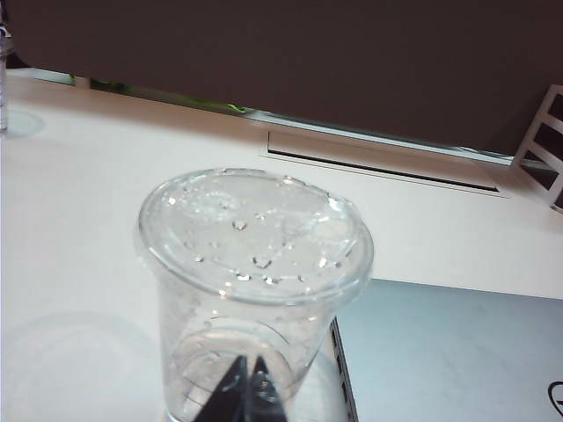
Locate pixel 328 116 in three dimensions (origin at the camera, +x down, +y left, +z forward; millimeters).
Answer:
(-166, -69, 694)

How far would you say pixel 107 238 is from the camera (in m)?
0.354

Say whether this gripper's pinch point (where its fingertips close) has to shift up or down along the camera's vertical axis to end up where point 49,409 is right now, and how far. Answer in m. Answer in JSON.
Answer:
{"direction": "down", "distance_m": 0.072}

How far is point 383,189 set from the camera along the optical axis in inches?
22.04

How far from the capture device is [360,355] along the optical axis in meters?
0.271

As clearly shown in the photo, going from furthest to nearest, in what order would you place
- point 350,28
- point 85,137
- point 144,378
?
point 350,28
point 85,137
point 144,378

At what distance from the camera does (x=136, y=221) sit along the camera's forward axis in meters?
0.383

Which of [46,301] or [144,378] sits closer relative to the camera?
[144,378]

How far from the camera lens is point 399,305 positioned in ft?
1.062

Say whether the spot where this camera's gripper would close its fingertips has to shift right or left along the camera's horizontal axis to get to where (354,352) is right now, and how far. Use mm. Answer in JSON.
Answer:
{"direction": "right", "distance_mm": 54}

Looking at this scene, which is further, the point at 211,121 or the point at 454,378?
the point at 211,121

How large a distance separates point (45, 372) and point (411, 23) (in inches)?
24.77

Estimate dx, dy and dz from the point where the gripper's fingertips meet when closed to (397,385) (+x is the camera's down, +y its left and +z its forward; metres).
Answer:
(0.073, -0.078, 0.161)

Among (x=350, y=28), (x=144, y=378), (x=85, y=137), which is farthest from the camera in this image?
(x=350, y=28)

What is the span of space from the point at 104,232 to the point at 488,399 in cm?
32.9

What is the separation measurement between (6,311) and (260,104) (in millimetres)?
503

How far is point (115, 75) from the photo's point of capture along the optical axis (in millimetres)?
653

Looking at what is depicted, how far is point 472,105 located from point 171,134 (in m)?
0.498

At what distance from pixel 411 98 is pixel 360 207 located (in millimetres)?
283

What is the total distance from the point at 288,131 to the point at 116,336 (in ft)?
1.573

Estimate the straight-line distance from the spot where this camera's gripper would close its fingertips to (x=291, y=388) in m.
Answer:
0.180

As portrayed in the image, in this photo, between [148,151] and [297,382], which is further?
[148,151]

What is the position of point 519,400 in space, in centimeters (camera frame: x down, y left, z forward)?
(12.5, -15.3, 26.5)

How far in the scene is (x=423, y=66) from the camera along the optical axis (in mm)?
647

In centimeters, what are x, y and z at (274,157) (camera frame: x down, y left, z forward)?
(-7.8, 2.0, 57.5)

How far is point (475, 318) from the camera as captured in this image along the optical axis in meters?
0.328

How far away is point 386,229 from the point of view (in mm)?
464
